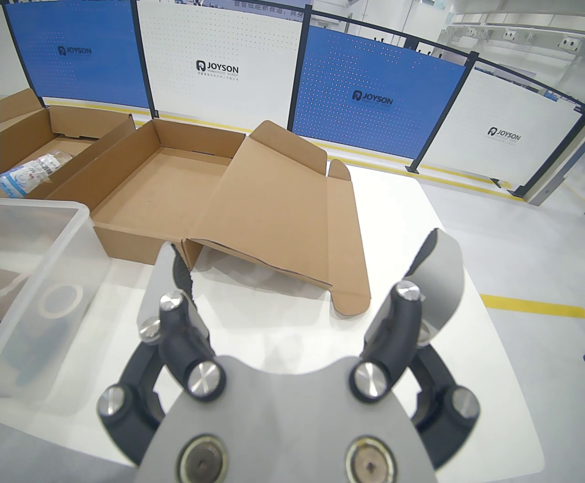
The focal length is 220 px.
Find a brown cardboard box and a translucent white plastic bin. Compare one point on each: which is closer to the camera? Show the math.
Brown cardboard box: at (171, 181), depth ≈ 42.9 cm
Translucent white plastic bin: at (53, 259), depth ≈ 18.8 cm
Comparison: 18.8 < 42.9
Closer to the camera: translucent white plastic bin
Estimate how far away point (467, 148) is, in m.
2.262
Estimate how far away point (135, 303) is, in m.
0.266
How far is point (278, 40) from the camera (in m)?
1.837
